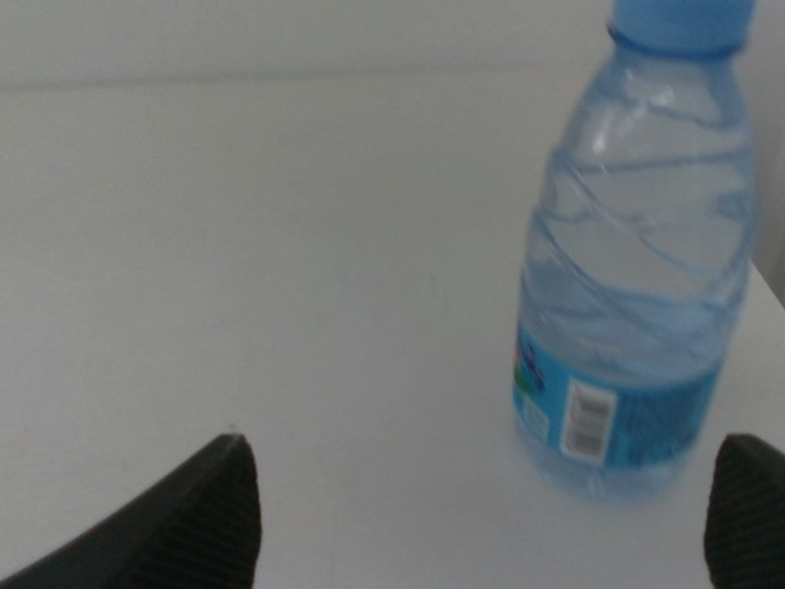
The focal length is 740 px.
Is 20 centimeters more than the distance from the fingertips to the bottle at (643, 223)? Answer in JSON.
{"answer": true}
